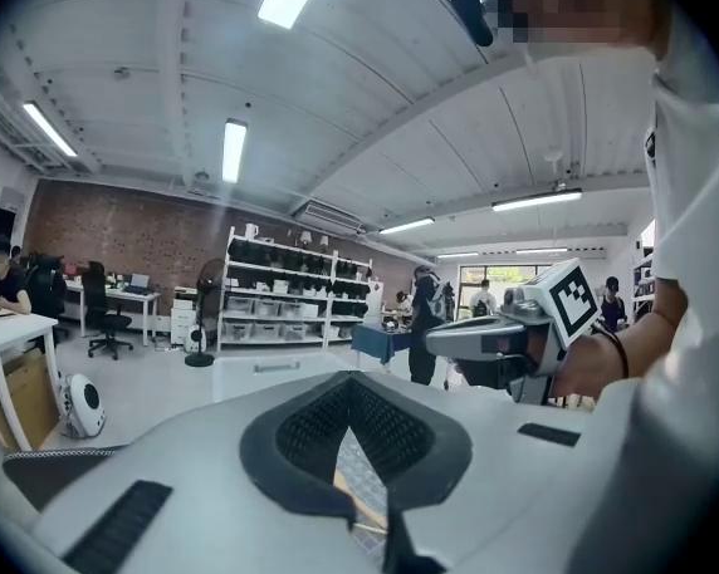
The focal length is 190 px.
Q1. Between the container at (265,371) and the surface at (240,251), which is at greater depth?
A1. The surface at (240,251).

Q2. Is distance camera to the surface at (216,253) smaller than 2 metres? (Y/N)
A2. N.

